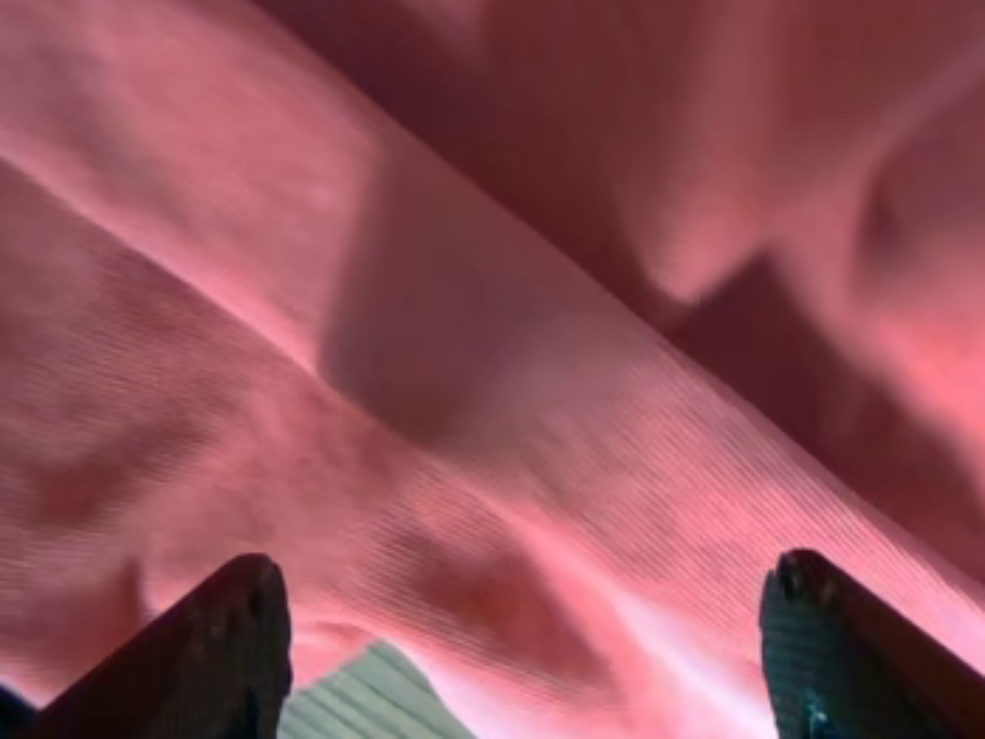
For alignment with the cloth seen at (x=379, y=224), how should the TCP move sideways and vertically in the tool frame? Use centimetres.
=> left by 2 cm, then up by 3 cm
The cloth is how far from the camera? Use centimetres.
=> about 11 cm
